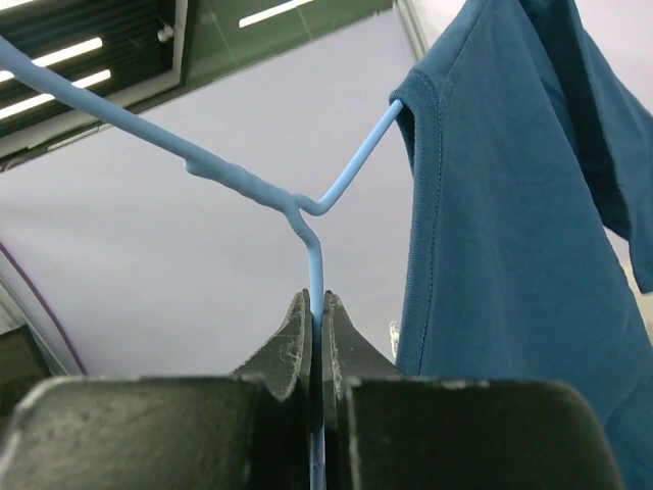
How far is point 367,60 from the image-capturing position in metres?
0.934

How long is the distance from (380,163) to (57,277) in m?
0.743

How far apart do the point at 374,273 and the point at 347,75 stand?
1.566 ft

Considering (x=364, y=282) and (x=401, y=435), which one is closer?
(x=401, y=435)

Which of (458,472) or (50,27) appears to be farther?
(50,27)

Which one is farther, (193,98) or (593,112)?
(193,98)

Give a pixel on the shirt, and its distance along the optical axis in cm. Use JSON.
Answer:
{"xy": [510, 235], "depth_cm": 20.3}

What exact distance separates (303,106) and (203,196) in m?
0.302

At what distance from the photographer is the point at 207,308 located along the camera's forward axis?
88.8 cm

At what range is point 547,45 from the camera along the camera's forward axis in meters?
0.229

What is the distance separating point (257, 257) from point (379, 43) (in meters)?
0.578

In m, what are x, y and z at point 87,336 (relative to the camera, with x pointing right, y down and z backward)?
(-0.496, 0.189, -0.826)

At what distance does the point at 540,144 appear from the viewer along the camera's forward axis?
0.688ft

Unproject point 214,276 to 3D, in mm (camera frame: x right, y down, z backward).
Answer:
(-243, 67, -883)

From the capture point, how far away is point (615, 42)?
57.7cm

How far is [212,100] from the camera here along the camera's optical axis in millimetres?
847

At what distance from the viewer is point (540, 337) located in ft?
0.714

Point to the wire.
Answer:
(315, 267)

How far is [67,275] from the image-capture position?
0.804 meters
